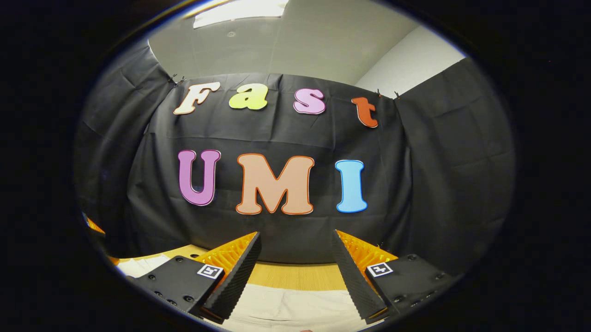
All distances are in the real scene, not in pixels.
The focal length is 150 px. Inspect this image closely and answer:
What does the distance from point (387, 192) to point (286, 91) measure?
873 millimetres

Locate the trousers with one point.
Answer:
[286, 309]

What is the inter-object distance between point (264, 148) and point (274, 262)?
2.210 ft

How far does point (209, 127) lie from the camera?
0.659 m

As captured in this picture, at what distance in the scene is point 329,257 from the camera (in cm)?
62.3

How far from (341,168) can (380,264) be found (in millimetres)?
658

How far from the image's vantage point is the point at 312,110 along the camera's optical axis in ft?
2.434

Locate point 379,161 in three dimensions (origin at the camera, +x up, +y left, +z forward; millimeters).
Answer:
(52, -473, 745)

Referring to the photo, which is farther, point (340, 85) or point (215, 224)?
point (340, 85)

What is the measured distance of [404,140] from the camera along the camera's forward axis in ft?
2.664

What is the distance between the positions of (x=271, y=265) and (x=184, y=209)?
580mm

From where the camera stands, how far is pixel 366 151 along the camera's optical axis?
74.5 cm

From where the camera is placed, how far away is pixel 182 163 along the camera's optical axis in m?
0.610

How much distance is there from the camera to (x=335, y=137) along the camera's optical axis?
72.1 centimetres

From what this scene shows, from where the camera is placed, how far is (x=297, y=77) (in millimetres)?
822

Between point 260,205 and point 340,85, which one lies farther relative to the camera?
point 340,85

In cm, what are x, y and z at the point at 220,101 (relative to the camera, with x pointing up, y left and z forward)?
(45.5, 44.2, 69.6)
